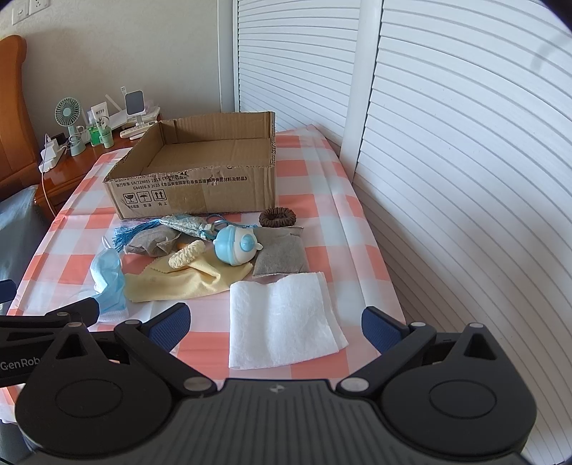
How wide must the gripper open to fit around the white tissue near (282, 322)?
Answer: 4.2 inches
